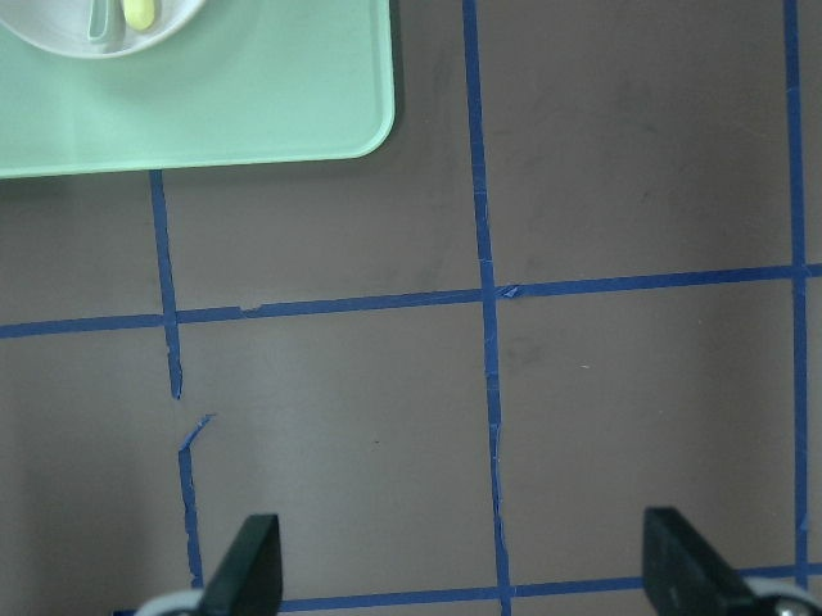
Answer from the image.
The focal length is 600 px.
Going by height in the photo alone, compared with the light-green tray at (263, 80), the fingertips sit lower.
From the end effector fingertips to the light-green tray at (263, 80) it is 38.0cm.
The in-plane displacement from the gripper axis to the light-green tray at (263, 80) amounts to 12.5cm to the left and 19.7cm up.
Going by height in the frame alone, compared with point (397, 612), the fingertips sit higher.
